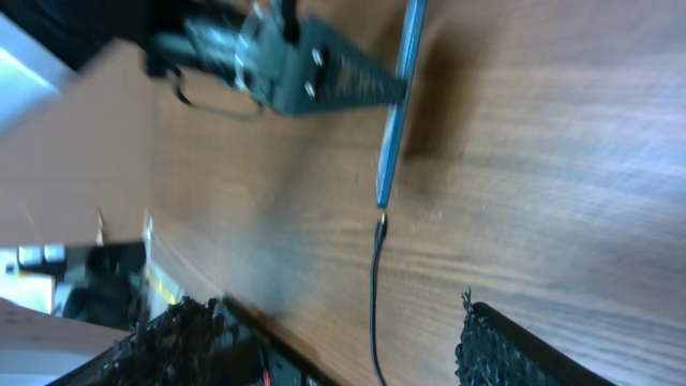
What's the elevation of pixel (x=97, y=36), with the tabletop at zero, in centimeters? About 26.0cm
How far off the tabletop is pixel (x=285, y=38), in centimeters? About 16.8cm
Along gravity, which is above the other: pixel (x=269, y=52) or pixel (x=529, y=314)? Pixel (x=269, y=52)
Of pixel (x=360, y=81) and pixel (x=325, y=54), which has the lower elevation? Pixel (x=360, y=81)
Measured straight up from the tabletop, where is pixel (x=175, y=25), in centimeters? About 21.2cm
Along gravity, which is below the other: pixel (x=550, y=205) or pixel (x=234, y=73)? Pixel (x=550, y=205)
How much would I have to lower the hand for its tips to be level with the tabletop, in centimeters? About 24.2cm
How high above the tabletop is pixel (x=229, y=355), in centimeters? About 7.8cm
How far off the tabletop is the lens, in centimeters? About 31.0cm
